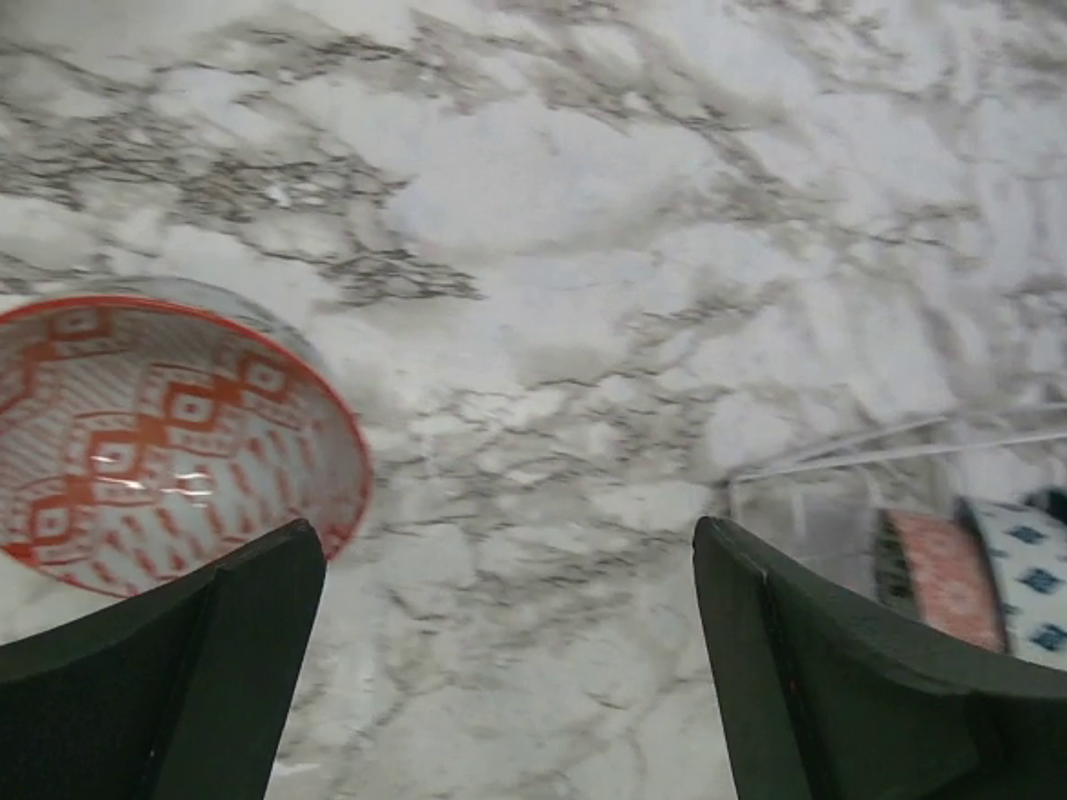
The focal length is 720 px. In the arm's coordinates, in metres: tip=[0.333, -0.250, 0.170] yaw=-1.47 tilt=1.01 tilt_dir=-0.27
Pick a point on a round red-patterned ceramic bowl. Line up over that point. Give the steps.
Round red-patterned ceramic bowl: at (148, 422)
Spot straight below the gripper: (329, 505)
Gap right in the picture ≈ -0.065 m
Gap up in the picture ≈ 0.031 m
Picture right, in the arm's axes = (cos(yaw), sin(yaw)) = (cos(-1.47), sin(-1.47)) = (0.101, -0.995)
Picture up, in the arm's axes = (-sin(yaw), cos(yaw)) = (0.995, 0.101)
Move = gap right × picture right + gap up × picture up = -0.065 × (0.101, -0.995) + 0.031 × (0.995, 0.101) = (0.024, 0.068) m
New position = tip + move = (0.333, -0.250) + (0.024, 0.068) = (0.357, -0.182) m
Distance to move = √(0.024² + 0.068²) = 0.072 m
Lined up before moving (within 0.02 m)? 0.072 ≥ 0.02, so no
